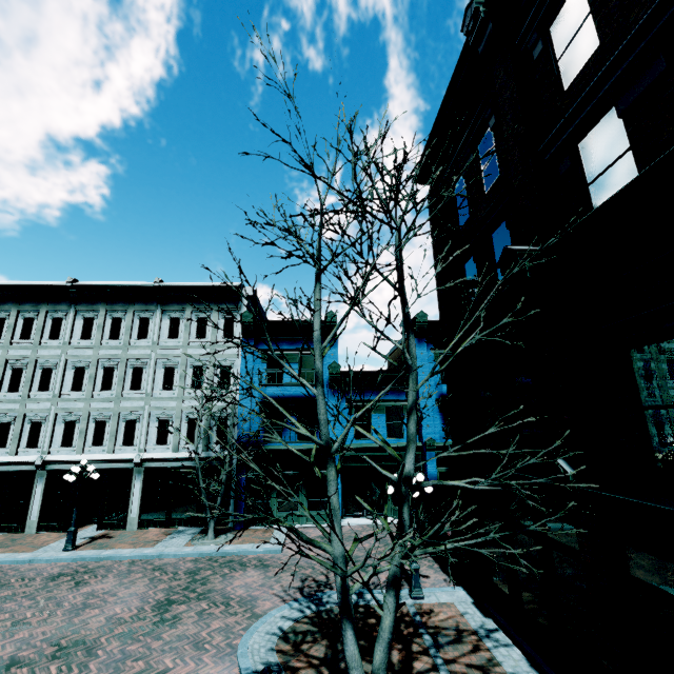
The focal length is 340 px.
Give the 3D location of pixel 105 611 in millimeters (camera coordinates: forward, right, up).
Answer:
(9828, -6741, -8001)

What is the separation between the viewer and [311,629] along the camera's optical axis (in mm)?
8742

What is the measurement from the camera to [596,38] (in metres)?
5.99

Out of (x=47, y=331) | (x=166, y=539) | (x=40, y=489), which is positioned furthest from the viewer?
(x=47, y=331)

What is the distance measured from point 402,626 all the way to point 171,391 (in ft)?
52.5

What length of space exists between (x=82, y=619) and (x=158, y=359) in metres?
12.7

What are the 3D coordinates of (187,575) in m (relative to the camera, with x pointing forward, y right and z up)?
(12.13, -5.36, -8.59)

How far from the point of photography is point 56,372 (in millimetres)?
19250

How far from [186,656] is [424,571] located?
7969mm

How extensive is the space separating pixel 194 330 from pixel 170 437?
6.23 m

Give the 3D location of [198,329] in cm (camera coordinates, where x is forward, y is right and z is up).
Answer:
(2036, -837, 48)

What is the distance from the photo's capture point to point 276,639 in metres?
8.29

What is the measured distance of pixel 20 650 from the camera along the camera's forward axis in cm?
815

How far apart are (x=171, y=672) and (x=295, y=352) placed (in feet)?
45.9

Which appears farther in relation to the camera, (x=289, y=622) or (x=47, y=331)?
(x=47, y=331)

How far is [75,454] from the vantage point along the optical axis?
59.7 feet

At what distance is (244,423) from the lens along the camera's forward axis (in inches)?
672

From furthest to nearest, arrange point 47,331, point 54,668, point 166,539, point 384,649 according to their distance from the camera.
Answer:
point 47,331 > point 166,539 > point 54,668 > point 384,649

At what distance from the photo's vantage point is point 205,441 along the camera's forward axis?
60.8 feet

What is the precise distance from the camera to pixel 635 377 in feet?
17.3

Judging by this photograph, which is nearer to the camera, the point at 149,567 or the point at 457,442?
the point at 457,442

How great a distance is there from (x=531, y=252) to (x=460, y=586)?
1067 centimetres

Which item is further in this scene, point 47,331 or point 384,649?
point 47,331
